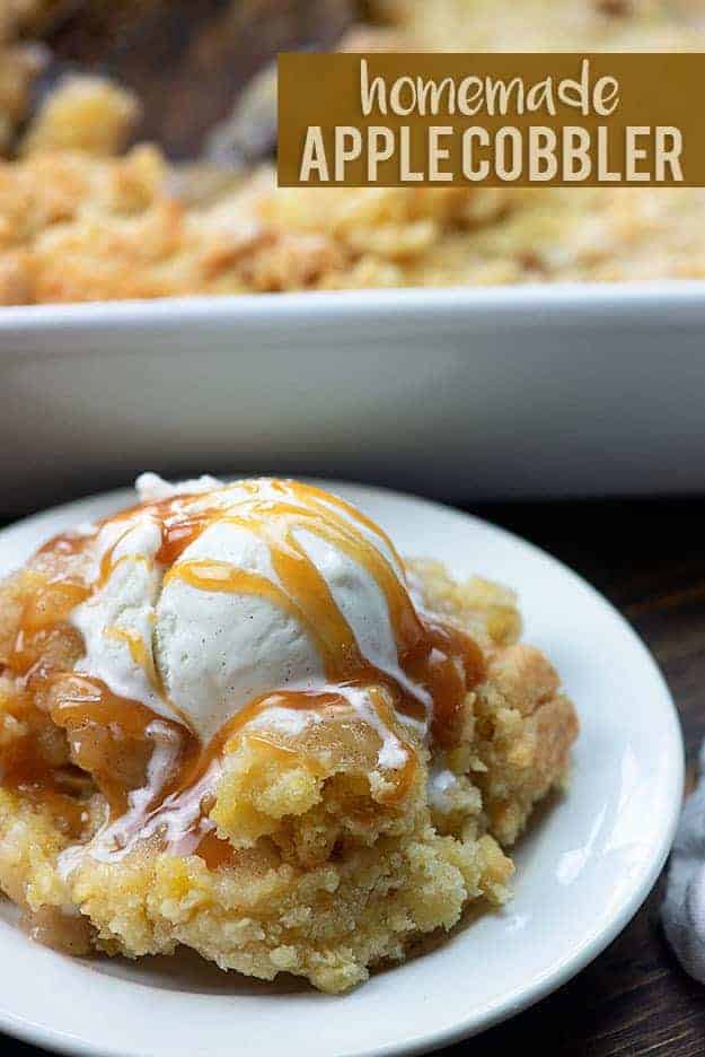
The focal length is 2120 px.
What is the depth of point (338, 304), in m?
0.490
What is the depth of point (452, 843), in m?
0.413
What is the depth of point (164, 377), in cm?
50.1
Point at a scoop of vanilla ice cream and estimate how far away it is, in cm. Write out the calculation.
Position in the image: (219, 626)
Opposite edges: (75, 621), (388, 612)
Apparent size = √((388 - 75)² + (621 - 612)²) = 313 px
Actual size ≈ 6.2 cm
Distance from the camera = focal length × actual size / apparent size = 2120 × 6.2 / 313 = 42.0 cm
